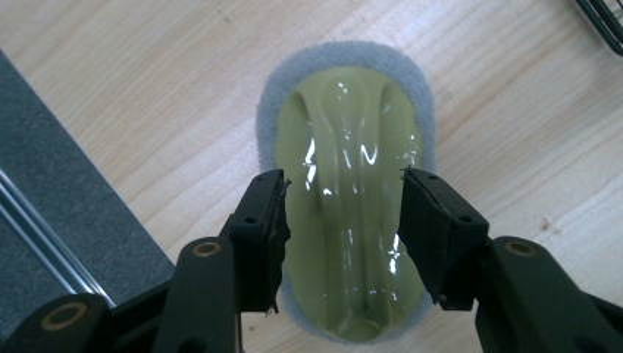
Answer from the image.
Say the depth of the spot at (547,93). 5.8 inches
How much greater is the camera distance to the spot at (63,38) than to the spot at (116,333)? 4.1 inches
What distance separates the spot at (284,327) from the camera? 6.7 inches
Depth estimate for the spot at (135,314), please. 2.5 inches
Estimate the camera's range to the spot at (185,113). 6.4 inches
